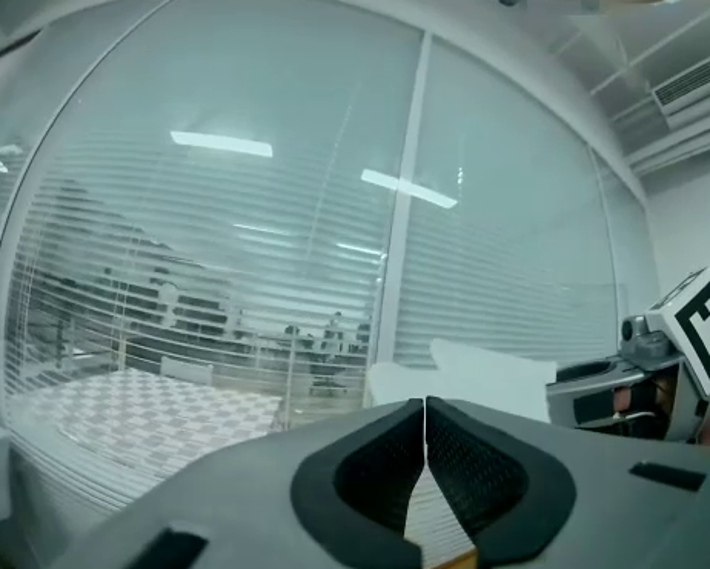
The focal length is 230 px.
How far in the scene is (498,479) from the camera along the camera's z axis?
0.05 m

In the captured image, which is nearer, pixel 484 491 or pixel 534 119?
pixel 484 491

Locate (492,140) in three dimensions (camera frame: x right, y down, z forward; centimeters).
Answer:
(41.9, -47.8, 59.3)

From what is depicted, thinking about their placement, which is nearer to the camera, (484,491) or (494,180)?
(484,491)

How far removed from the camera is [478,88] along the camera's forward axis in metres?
0.63

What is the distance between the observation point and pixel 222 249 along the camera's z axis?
415 millimetres

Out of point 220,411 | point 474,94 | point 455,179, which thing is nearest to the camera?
point 220,411

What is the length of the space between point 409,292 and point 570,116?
1.43 meters

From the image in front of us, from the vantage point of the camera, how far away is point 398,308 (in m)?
0.46

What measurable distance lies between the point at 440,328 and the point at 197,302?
471 mm

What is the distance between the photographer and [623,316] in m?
0.62

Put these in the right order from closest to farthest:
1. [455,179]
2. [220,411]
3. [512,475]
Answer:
[512,475]
[220,411]
[455,179]

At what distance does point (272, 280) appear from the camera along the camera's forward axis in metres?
0.43

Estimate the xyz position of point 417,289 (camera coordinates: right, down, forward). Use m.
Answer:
(0.129, 0.011, 0.475)

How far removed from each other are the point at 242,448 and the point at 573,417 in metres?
0.19

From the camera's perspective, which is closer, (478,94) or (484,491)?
(484,491)

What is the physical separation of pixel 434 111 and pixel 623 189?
1507mm

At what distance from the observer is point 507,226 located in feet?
1.80

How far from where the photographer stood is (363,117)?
0.51 meters

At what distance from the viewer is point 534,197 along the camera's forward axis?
0.59 meters

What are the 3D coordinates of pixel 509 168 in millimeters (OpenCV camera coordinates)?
(474, -383, 589)

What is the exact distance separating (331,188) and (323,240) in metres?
0.12

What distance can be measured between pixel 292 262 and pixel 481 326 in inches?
17.23
